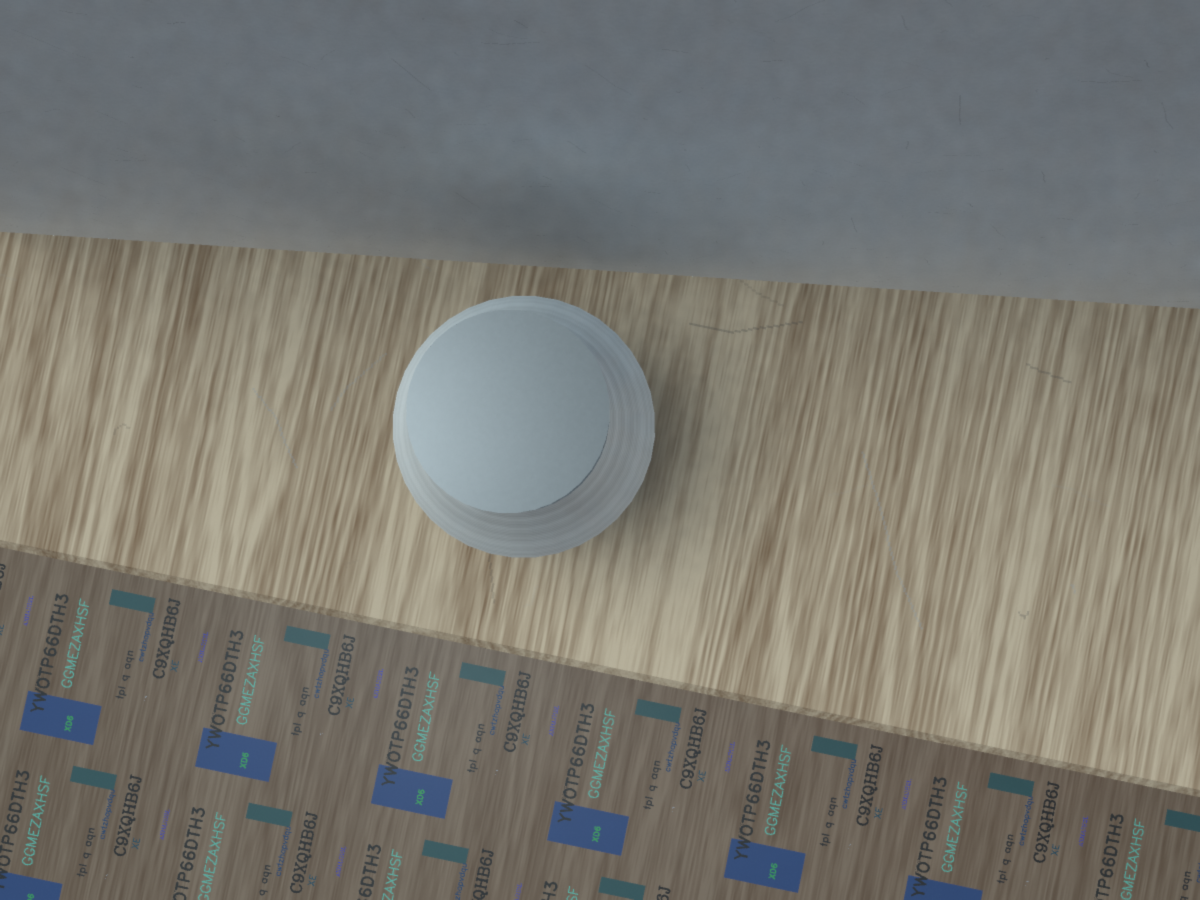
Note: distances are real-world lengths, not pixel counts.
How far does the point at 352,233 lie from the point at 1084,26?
0.186 metres

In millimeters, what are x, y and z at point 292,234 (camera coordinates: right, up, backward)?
(-71, 50, -302)

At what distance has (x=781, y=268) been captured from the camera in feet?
1.002

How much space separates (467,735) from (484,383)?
43.66 inches

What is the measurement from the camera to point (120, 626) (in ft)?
4.144

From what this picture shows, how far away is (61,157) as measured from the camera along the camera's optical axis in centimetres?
24.1

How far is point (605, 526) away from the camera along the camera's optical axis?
0.230 meters

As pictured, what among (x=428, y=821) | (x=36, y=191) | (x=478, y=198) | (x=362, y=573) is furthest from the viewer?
(x=428, y=821)

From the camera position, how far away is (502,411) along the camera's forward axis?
19.2cm

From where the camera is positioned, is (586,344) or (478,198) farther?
(478,198)

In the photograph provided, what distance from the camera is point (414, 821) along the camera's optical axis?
125.6 cm

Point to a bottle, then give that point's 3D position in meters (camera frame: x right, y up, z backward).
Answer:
[523, 426], at (-0.011, 0.003, -0.192)

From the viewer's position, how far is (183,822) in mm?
1256

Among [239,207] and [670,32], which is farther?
[239,207]

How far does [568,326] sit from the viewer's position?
21.9 centimetres

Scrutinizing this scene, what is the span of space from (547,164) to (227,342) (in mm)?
131

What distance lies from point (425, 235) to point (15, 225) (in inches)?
4.07

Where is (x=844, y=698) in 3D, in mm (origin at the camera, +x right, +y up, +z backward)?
(60, -61, -319)
